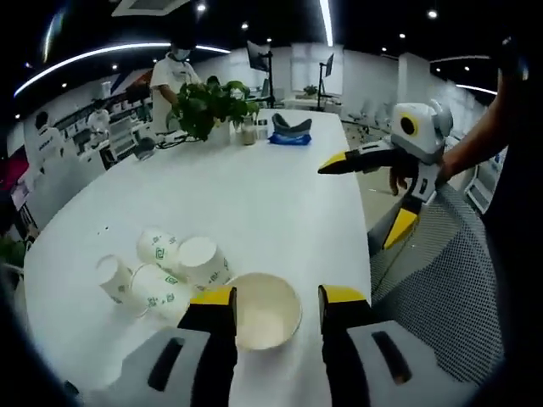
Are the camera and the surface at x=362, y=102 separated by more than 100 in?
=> yes
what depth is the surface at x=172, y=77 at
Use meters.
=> Its depth is about 0.979 m.
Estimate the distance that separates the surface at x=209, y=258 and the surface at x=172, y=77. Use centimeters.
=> Around 151.2 cm, point to point.
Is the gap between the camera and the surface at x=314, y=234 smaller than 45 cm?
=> yes
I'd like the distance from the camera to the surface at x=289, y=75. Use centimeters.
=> Somewhere near 443.6 cm.
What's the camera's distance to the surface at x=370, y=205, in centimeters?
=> It's roughly 173.2 cm from the lens.
